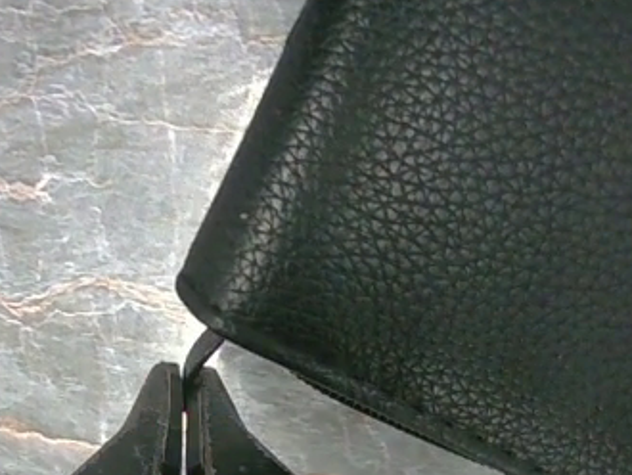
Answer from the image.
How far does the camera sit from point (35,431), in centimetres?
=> 17.8 cm
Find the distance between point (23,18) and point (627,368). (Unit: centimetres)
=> 14.5 cm
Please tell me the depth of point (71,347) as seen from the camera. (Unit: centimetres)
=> 17.4 cm
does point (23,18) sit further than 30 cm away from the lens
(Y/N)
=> N
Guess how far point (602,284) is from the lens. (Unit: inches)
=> 4.8 in
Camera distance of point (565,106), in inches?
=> 4.7 in
